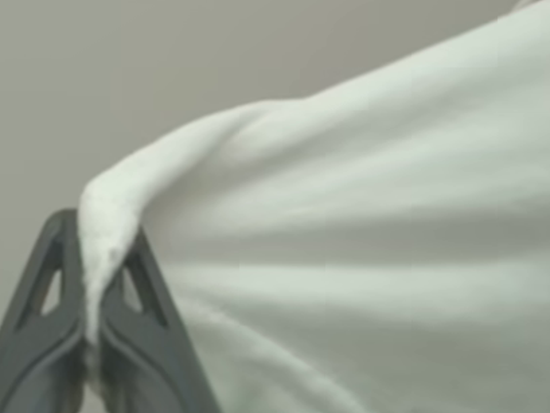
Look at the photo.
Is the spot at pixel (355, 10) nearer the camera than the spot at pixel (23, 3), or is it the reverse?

The spot at pixel (23, 3)

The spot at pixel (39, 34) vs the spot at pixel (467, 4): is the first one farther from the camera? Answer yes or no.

No

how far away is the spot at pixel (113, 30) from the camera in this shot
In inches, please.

17.0in

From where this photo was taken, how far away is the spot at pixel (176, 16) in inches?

17.6in

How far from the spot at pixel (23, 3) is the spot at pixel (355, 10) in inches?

9.2in

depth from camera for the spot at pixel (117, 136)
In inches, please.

17.6in

